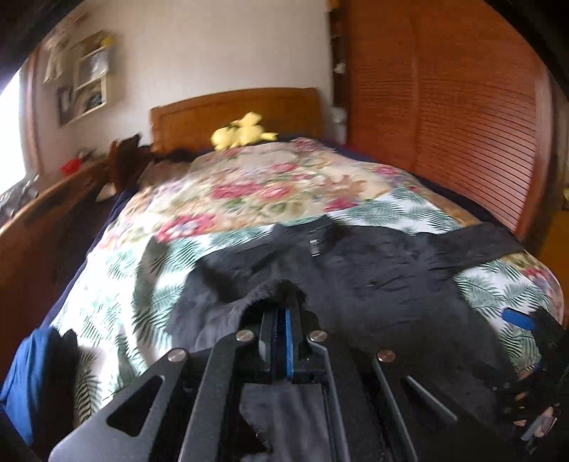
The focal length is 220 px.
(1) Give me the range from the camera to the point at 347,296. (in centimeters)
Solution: Around 37.9 centimeters.
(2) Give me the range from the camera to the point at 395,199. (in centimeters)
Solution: Around 66.5 centimeters.
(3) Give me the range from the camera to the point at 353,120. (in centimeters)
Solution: Around 140.2 centimeters.
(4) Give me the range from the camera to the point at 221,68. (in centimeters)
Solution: Around 133.8 centimeters.
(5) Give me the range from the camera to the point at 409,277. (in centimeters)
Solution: Around 39.1 centimeters.
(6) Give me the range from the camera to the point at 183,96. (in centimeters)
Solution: Around 137.8 centimeters.
